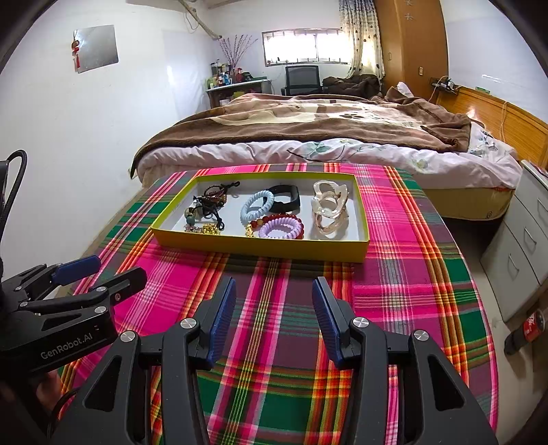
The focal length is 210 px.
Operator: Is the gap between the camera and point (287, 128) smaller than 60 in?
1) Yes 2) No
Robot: 1) Yes
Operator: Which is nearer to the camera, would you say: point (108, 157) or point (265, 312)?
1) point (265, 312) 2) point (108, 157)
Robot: 1) point (265, 312)
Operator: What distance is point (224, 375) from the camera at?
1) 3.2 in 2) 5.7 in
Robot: 2) 5.7 in
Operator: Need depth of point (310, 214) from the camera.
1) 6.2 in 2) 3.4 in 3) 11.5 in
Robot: 3) 11.5 in
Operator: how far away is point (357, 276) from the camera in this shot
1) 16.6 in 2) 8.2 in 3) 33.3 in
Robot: 2) 8.2 in
